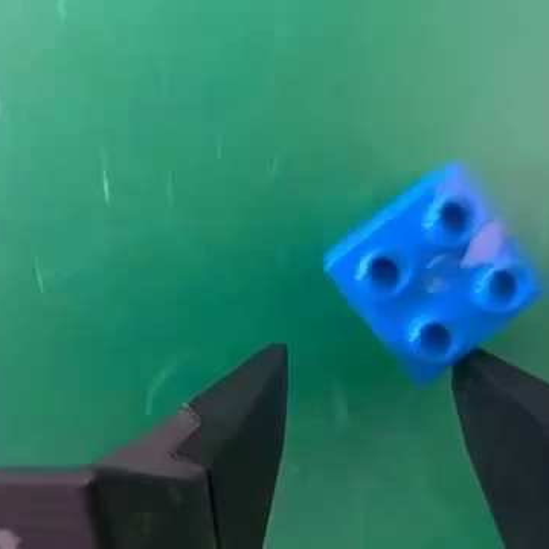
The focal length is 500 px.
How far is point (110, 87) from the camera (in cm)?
11.3
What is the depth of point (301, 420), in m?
0.126
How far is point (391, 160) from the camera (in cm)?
11.7
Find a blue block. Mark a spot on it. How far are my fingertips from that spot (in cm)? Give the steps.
Where the fingertips would meet: at (373, 366), depth ≈ 11.0 cm
Blue block: at (430, 272), depth ≈ 9.6 cm
Forward = object depth − fingertip depth = 9.6 − 11.0 = -1.4 cm
Right of the fingertips ≈ 1.0 cm
Down from the fingertips ≈ -2.1 cm
Distance = √(forward² + right² + down²) = √((-1.4)² + 1.0² + (-2.1)²) = 2.7 cm
